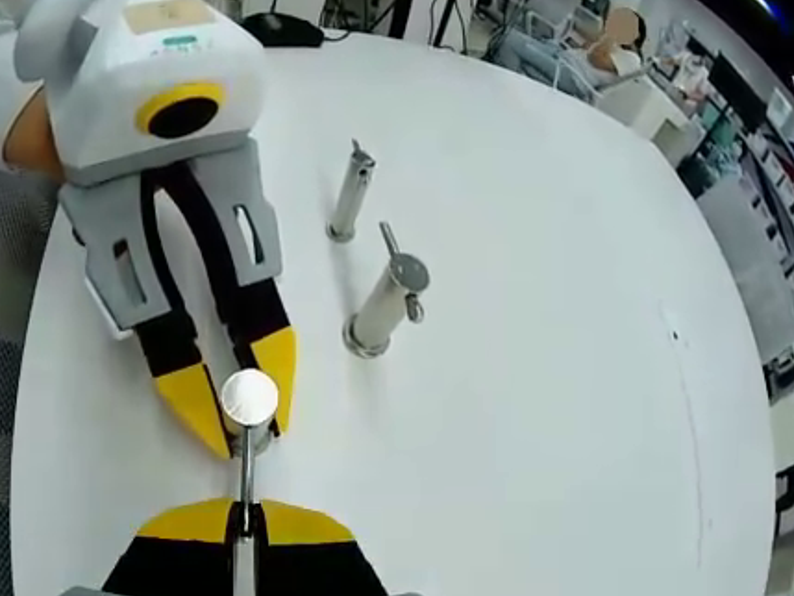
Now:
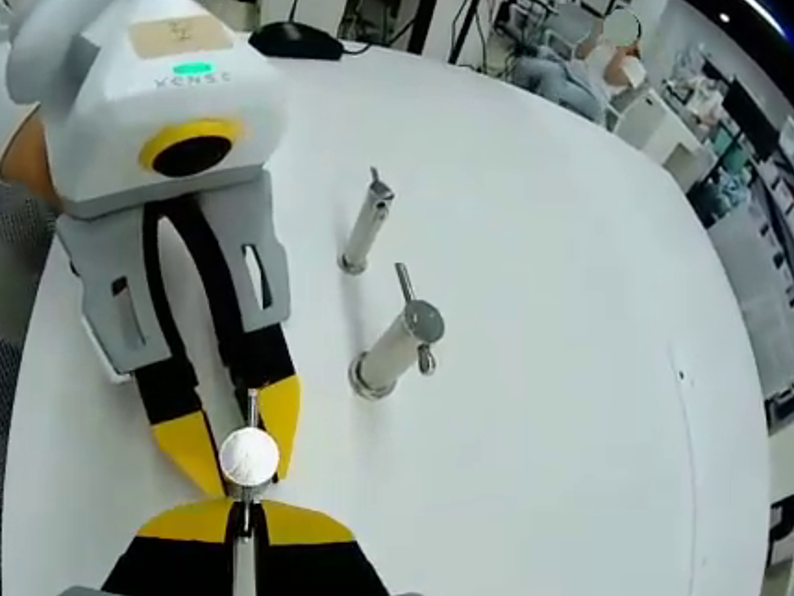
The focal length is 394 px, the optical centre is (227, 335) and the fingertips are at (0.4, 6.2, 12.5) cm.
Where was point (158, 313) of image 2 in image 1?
[157, 271]
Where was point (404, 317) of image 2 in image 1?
[390, 269]
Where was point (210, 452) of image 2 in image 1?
[211, 404]
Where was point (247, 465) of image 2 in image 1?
[248, 404]
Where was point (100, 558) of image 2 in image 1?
[103, 555]
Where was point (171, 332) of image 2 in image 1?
[170, 287]
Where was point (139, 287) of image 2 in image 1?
[139, 248]
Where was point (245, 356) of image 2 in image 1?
[241, 308]
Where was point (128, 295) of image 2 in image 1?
[129, 256]
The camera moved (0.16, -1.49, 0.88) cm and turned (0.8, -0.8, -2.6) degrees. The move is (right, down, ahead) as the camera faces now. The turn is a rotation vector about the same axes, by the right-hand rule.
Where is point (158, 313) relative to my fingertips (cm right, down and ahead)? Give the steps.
In image 1: (157, 271)
Lens distortion: small
Corrected for the turn = (157, 271) rotated by (-0.8, 0.8, 2.6) degrees = (166, 274)
Parallax in y = 274 − 313 = -39 px
Pixels from centre = 274 − 335 = -61 px
Depth = (focal length × move down − pixels from centre × move ahead) ÷ parallax = (394 × (-1.49) − (-61) × 0.88) ÷ (-39) = (-587.06 − (-53.68)) ÷ (-39) = -533.38 ÷ (-39) = 13.7 cm
Right of the camera = (x − centre x) × depth ÷ focal length = (158 − 227) × 13.7 ÷ 394 = -2.4 cm
Down from the camera = (y − centre y) × depth ÷ focal length = (313 − 335) × 13.7 ÷ 394 = -0.8 cm
From the fingertips = (right, down, depth) − fingertips = (-2.4, -0.8, 13.7) − (0.4, 6.2, 12.5) = (-2.8, -7.0, 1.2) cm
Would the fingertips close on that exact spot? no
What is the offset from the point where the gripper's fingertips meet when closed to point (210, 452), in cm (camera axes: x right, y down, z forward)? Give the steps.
In image 1: (211, 404)
Lens distortion: small
Corrected for the turn = (211, 404) rotated by (-0.8, 0.8, 2.6) degrees = (213, 409)
Parallax in y = 409 − 452 = -43 px
Pixels from centre = 409 − 335 = 74 px
Depth = (focal length × move down − pixels from centre × move ahead) ÷ parallax = (394 × (-1.49) − 74 × 0.88) ÷ (-43) = (-587.06 − 65.12) ÷ (-43) = -652.18 ÷ (-43) = 15.2 cm
Right of the camera ≈ -0.7 cm
Down from the camera ≈ 4.7 cm
From the fingertips = (right, down, depth) − fingertips = (-0.7, 4.7, 15.2) − (0.4, 6.2, 12.5) = (-1.1, -1.5, 2.7) cm
Would the fingertips close on that exact spot? no
